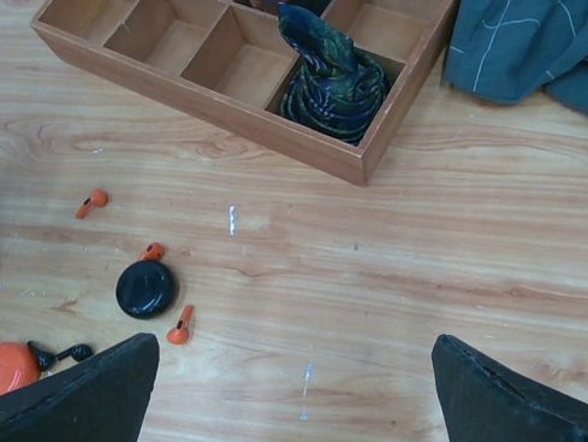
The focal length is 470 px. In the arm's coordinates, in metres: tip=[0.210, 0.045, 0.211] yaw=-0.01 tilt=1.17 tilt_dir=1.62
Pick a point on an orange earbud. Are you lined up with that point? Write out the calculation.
Orange earbud: pixel (96, 199)
Where the gripper would land if lowered vertically: (343, 394)
Error right in the picture: about -0.214 m
Error up in the picture: about 0.168 m
Picture right, in the arm's axes = (cos(yaw), sin(yaw)) = (cos(-0.01), sin(-0.01)) = (1.000, -0.010)
Picture up, in the arm's axes = (-sin(yaw), cos(yaw)) = (0.010, 1.000)
Move = error right * picture right + error up * picture up = -0.214 * (1.000, -0.010) + 0.168 * (0.010, 1.000) = (-0.212, 0.170) m
New position = tip + move = (0.210, 0.045) + (-0.212, 0.170) = (-0.002, 0.215) m
Length of the move = sqrt((-0.212)^2 + 0.170^2) = 0.272 m
Lined up (within 0.02 m)? 0.272 >= 0.02, so no
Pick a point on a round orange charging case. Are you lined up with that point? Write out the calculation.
Round orange charging case: pixel (6, 367)
Where the gripper would land if lowered vertically: (343, 394)
Error right in the picture: about -0.263 m
Error up in the picture: about 0.019 m
Picture right, in the arm's axes = (cos(yaw), sin(yaw)) = (cos(-0.01), sin(-0.01)) = (1.000, -0.010)
Picture up, in the arm's axes = (-sin(yaw), cos(yaw)) = (0.010, 1.000)
Move = error right * picture right + error up * picture up = -0.263 * (1.000, -0.010) + 0.019 * (0.010, 1.000) = (-0.263, 0.022) m
New position = tip + move = (0.210, 0.045) + (-0.263, 0.022) = (-0.053, 0.067) m
Length of the move = sqrt((-0.263)^2 + 0.022^2) = 0.264 m
Lined up (within 0.02 m)? 0.264 >= 0.02, so no
